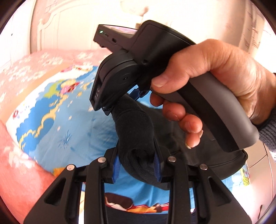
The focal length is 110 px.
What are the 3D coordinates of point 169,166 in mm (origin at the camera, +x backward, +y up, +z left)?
(-75, -43, -25)

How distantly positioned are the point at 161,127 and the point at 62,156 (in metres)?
0.269

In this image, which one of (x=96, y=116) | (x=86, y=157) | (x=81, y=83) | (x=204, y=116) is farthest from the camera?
(x=81, y=83)

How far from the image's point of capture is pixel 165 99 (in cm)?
10.2

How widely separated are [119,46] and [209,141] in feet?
1.264

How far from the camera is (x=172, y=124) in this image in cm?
28.9

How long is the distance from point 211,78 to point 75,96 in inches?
16.10

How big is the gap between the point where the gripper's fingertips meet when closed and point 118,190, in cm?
13.3

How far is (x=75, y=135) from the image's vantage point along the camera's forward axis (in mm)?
241

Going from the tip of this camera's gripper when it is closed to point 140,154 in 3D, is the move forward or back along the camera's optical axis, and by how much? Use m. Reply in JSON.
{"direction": "back", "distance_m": 0.031}

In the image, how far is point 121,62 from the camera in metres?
0.069

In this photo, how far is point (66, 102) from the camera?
1.048 ft

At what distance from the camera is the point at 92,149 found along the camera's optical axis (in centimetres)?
22.9

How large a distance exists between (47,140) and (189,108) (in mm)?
321

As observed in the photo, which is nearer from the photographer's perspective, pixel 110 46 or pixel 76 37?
pixel 110 46

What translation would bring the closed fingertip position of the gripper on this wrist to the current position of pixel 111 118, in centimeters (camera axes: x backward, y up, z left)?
(-17.9, 2.1, 7.8)

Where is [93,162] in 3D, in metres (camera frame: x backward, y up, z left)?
(-0.074, -0.040, 0.035)

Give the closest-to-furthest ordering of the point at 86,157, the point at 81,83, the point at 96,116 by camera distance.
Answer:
1. the point at 86,157
2. the point at 96,116
3. the point at 81,83

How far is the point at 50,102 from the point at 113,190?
361 mm

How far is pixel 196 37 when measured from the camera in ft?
2.147

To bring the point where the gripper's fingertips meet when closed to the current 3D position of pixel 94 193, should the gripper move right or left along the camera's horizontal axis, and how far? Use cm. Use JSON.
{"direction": "left", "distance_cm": 2.5}

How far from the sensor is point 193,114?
8.4cm

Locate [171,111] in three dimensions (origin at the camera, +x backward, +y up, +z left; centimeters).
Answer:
(-9.1, 0.2, -3.0)

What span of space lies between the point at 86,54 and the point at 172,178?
36.82 inches

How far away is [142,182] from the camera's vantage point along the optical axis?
0.635 ft

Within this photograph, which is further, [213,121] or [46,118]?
[46,118]
